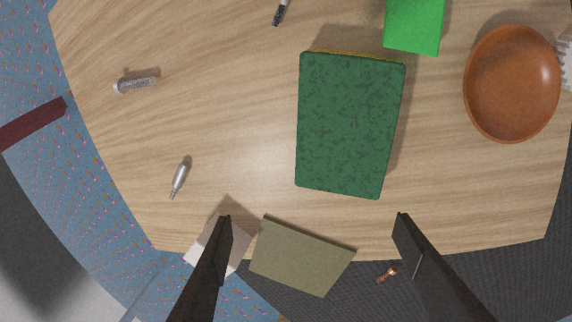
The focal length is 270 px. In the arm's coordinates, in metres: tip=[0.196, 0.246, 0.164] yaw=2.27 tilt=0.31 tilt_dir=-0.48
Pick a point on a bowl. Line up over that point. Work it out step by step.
Bowl: at (511, 84)
Going straight down, the gripper lands at: (337, 151)
Error right in the image: about 0.134 m
Error up in the image: about 0.069 m
Image right, in the arm's axes = (cos(yaw), sin(yaw)) = (cos(2.27), sin(2.27)) = (-0.644, 0.765)
Image up, in the arm's axes = (-sin(yaw), cos(yaw)) = (-0.765, -0.644)
Move = error right * image right + error up * image up = 0.134 * (-0.644, 0.765) + 0.069 * (-0.765, -0.644) = (-0.139, 0.058) m
Target = tip + move = (0.196, 0.246) + (-0.139, 0.058) = (0.057, 0.304) m
Length of the move = sqrt((-0.139)^2 + 0.058^2) = 0.151 m
Lined up before the move (within 0.02 m)? 0.151 >= 0.02, so no
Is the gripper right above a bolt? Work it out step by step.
Bolt: at (279, 12)
Going straight down, the gripper lands at: (337, 151)
Error right in the image: about -0.052 m
Error up in the image: about 0.098 m
Image right, in the arm's axes = (cos(yaw), sin(yaw)) = (cos(2.27), sin(2.27)) = (-0.644, 0.765)
Image up, in the arm's axes = (-sin(yaw), cos(yaw)) = (-0.765, -0.644)
Move = error right * image right + error up * image up = -0.052 * (-0.644, 0.765) + 0.098 * (-0.765, -0.644) = (-0.041, -0.103) m
Target = tip + move = (0.196, 0.246) + (-0.041, -0.103) = (0.155, 0.143) m
Length of the move = sqrt((-0.041)^2 + (-0.103)^2) = 0.111 m
Lined up (within 0.02 m)? 0.111 >= 0.02, so no
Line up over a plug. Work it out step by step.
Plug: at (180, 177)
Going straight down, the gripper lands at: (337, 151)
Error right in the image: about -0.168 m
Error up in the image: about -0.066 m
Image right, in the arm's axes = (cos(yaw), sin(yaw)) = (cos(2.27), sin(2.27)) = (-0.644, 0.765)
Image up, in the arm's axes = (-sin(yaw), cos(yaw)) = (-0.765, -0.644)
Move = error right * image right + error up * image up = -0.168 * (-0.644, 0.765) + (-0.066) * (-0.765, -0.644) = (0.159, -0.086) m
Target = tip + move = (0.196, 0.246) + (0.159, -0.086) = (0.355, 0.160) m
Length of the move = sqrt(0.159^2 + (-0.086)^2) = 0.181 m
Lined up before the move (within 0.02 m)? 0.181 >= 0.02, so no
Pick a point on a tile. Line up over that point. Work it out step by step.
Tile: at (298, 257)
Going straight down, the gripper lands at: (337, 151)
Error right in the image: about -0.031 m
Error up in the image: about -0.157 m
Image right, in the arm's axes = (cos(yaw), sin(yaw)) = (cos(2.27), sin(2.27)) = (-0.644, 0.765)
Image up, in the arm's axes = (-sin(yaw), cos(yaw)) = (-0.765, -0.644)
Move = error right * image right + error up * image up = -0.031 * (-0.644, 0.765) + (-0.157) * (-0.765, -0.644) = (0.140, 0.077) m
Target = tip + move = (0.196, 0.246) + (0.140, 0.077) = (0.336, 0.323) m
Length of the move = sqrt(0.140^2 + 0.077^2) = 0.160 m
Lined up before the move (within 0.02 m)? 0.160 >= 0.02, so no
